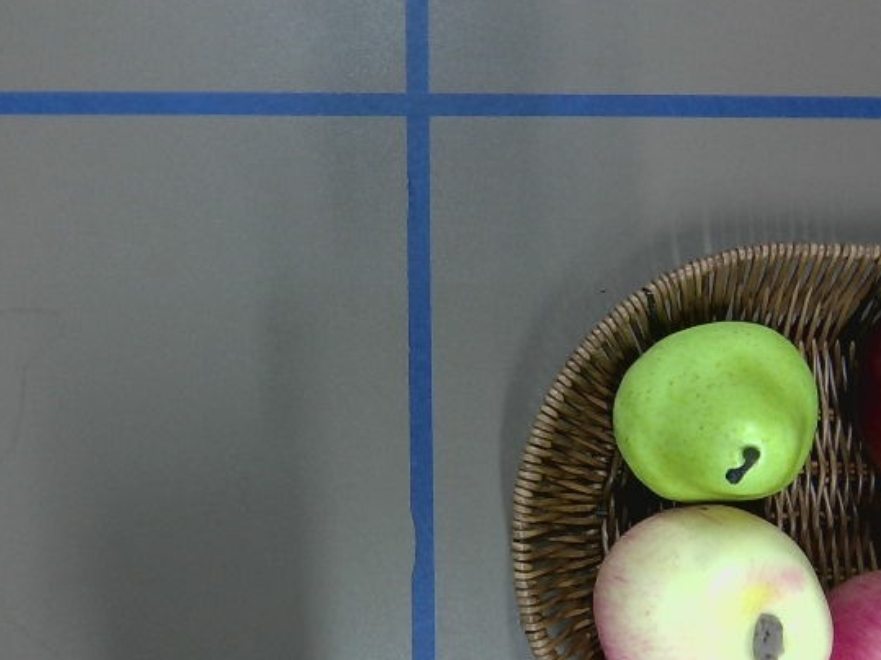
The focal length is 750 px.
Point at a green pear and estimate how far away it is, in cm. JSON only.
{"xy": [716, 402], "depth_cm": 26.5}
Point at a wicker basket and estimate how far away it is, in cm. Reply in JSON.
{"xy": [818, 294], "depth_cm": 31.6}
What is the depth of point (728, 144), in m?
0.34
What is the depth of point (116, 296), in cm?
32.8
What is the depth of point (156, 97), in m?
0.33
